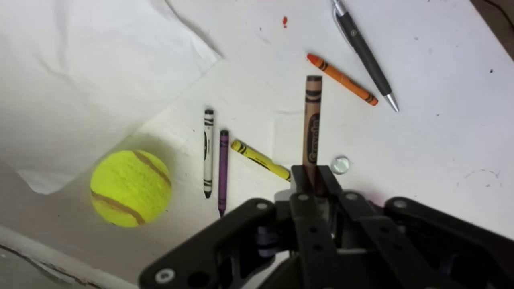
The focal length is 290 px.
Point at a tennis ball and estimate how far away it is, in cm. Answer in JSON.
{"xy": [131, 184], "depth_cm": 21.8}
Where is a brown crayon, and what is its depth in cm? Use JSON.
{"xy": [313, 84], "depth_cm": 14.8}
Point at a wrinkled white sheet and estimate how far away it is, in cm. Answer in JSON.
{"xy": [102, 58], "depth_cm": 24.3}
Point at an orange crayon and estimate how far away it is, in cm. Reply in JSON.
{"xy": [320, 63], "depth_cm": 27.0}
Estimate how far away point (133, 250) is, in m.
0.302
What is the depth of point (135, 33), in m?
0.242
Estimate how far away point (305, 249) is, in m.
0.088
